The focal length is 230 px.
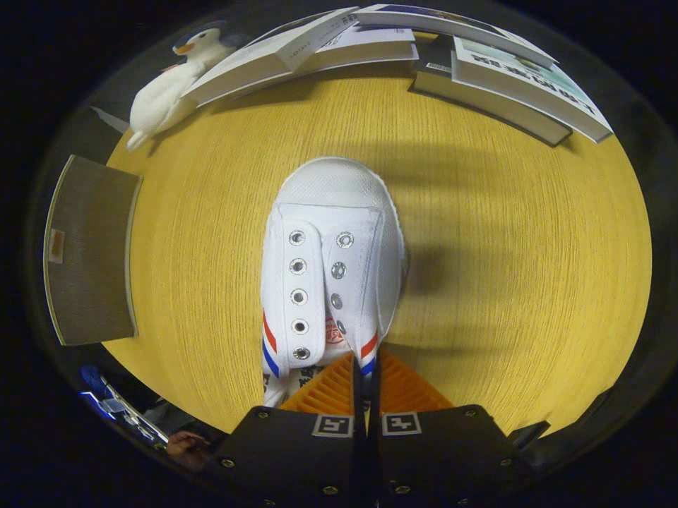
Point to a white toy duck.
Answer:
(167,89)

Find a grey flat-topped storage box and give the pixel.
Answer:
(89, 250)

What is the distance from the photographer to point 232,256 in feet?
0.611

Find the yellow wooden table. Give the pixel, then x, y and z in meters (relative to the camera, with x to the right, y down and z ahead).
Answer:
(508,282), at (0.126, 0.024, 0.139)

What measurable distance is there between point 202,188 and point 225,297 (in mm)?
133

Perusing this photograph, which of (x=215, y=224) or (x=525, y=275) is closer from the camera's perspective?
(x=525, y=275)

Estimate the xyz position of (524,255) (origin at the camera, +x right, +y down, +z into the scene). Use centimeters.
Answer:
(14.3, -0.1, 13.8)

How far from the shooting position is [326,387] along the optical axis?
0.306 feet

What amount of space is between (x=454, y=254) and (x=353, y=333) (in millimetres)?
95

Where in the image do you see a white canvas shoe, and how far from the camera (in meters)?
(331, 239), 0.126 meters

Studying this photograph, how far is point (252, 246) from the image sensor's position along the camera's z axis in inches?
7.22

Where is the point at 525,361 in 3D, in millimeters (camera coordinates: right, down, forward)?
(151, 103, 125)

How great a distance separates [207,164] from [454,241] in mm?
261

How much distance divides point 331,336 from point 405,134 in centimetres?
19.1

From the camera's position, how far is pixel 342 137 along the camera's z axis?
18.1 cm

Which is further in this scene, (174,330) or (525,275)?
(174,330)

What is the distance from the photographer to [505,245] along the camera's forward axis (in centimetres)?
14.3

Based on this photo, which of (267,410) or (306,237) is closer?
(267,410)

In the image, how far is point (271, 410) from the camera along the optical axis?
66 mm

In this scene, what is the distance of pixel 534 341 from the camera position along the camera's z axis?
4.95 inches

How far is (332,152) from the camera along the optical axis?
0.592 ft
